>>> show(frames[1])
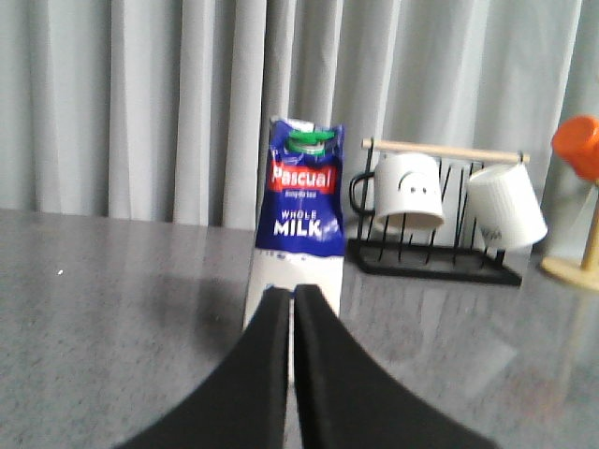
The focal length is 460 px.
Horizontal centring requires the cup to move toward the left.
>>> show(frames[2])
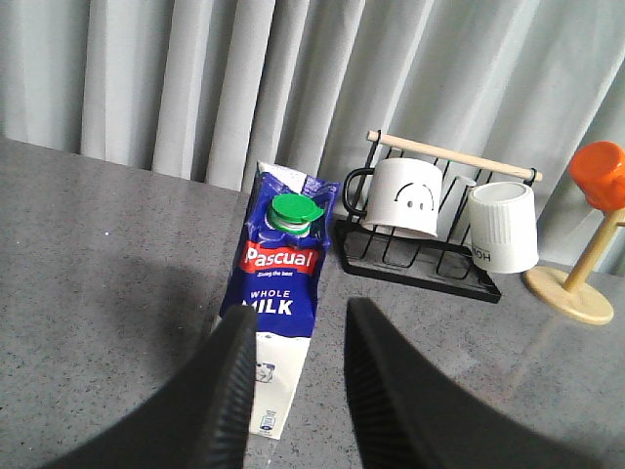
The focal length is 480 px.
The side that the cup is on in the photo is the right.
